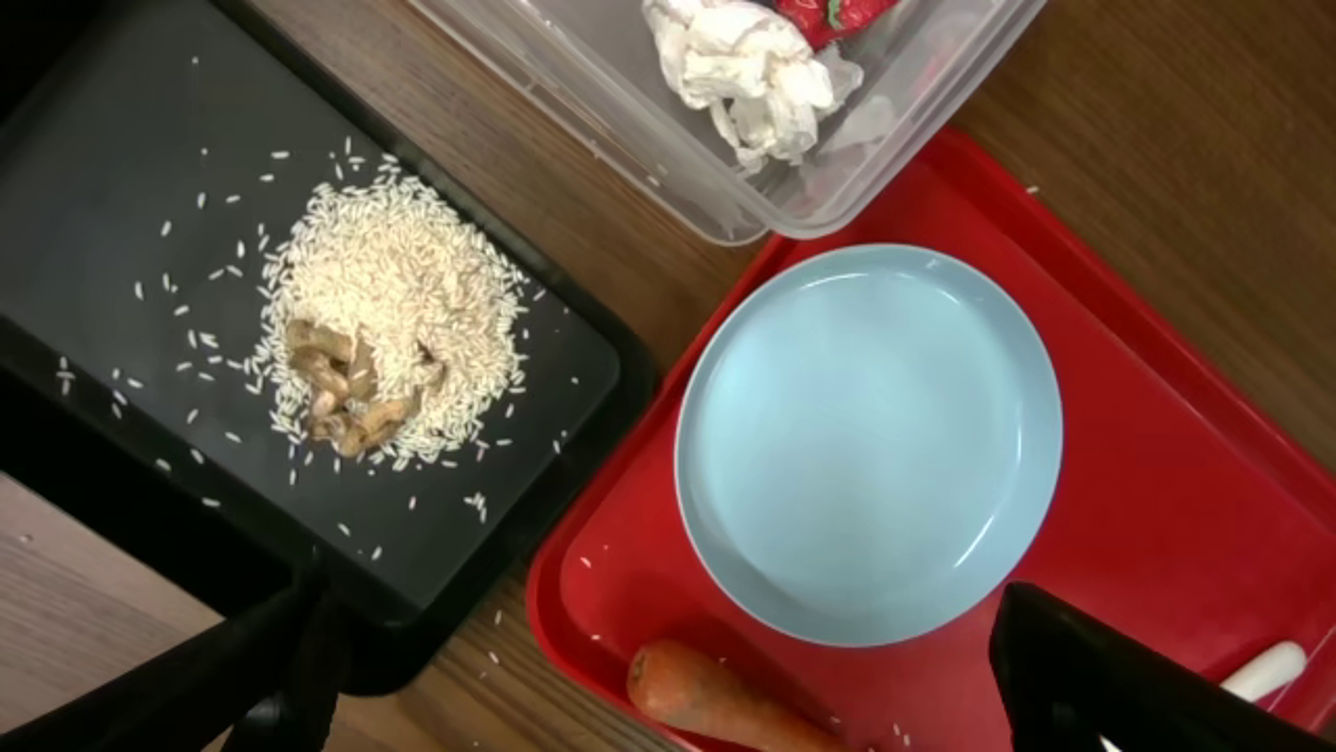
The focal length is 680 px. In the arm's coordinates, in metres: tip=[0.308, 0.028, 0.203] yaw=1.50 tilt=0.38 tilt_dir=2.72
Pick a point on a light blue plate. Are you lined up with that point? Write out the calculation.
Light blue plate: pixel (869, 431)
Where the gripper would land: (601, 405)
Gap right in the image ≈ 0.127 m
Gap up in the image ≈ -0.014 m
Image right, in the arm's axes = (cos(yaw), sin(yaw)) = (cos(1.50), sin(1.50)) = (0.071, 0.997)
Image up, in the arm's axes = (-sin(yaw), cos(yaw)) = (-0.997, 0.071)
Move = gap right × image right + gap up × image up = 0.127 × (0.071, 0.997) + (-0.014) × (-0.997, 0.071) = (0.023, 0.126) m
Target = tip + move = (0.308, 0.028) + (0.023, 0.126) = (0.331, 0.154) m
Distance to move = √(0.023² + 0.126²) = 0.128 m
Lined up (within 0.02 m)? 0.128 ≥ 0.02, so no
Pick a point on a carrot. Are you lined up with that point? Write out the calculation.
Carrot: pixel (689, 692)
Where the gripper would land: (601, 405)
Gap right in the image ≈ 0.037 m
Gap up in the image ≈ -0.123 m
Image right, in the arm's axes = (cos(yaw), sin(yaw)) = (cos(1.50), sin(1.50)) = (0.071, 0.997)
Image up, in the arm's axes = (-sin(yaw), cos(yaw)) = (-0.997, 0.071)
Move = gap right × image right + gap up × image up = 0.037 × (0.071, 0.997) + (-0.123) × (-0.997, 0.071) = (0.125, 0.028) m
Target = tip + move = (0.308, 0.028) + (0.125, 0.028) = (0.433, 0.056) m
Distance to move = √(0.125² + 0.028²) = 0.128 m
Lined up (within 0.02 m)? 0.128 ≥ 0.02, so no
